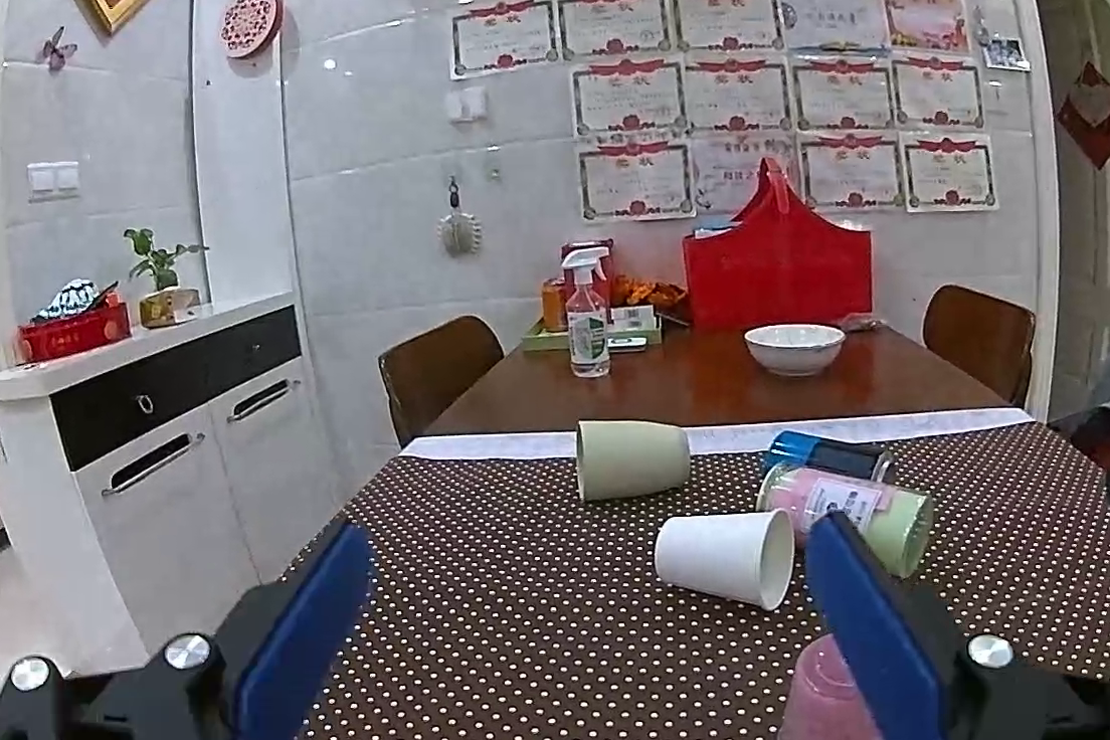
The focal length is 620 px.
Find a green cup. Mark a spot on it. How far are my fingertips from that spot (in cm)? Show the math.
Where the fingertips would meet: at (581, 518), depth ≈ 13.1 cm
Green cup: at (632, 461), depth ≈ 58.6 cm
Ahead = object depth − fingertip depth = 58.6 − 13.1 = 45.5 cm
Right of the fingertips ≈ 4.8 cm
Down from the fingertips ≈ 6.6 cm
Distance = √(ahead² + right² + down²) = √(45.5² + 4.8² + 6.6²) = 46.2 cm
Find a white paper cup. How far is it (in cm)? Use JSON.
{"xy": [726, 557], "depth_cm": 40.4}
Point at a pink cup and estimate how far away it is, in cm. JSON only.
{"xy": [826, 721], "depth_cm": 24.1}
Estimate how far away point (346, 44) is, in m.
1.471
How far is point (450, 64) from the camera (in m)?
1.458
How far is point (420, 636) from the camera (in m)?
0.413
